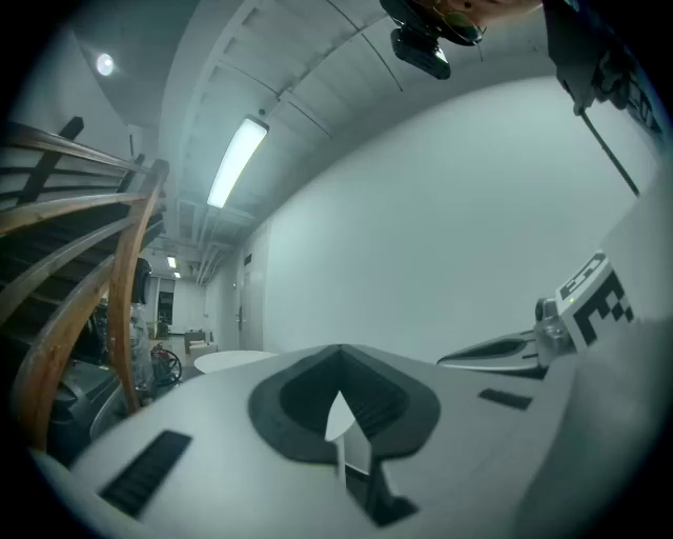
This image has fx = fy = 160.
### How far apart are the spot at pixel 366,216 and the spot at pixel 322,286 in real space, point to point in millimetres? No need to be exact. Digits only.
449

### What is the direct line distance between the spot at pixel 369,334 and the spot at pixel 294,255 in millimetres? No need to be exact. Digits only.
732

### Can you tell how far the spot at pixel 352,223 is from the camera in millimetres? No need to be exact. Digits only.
808

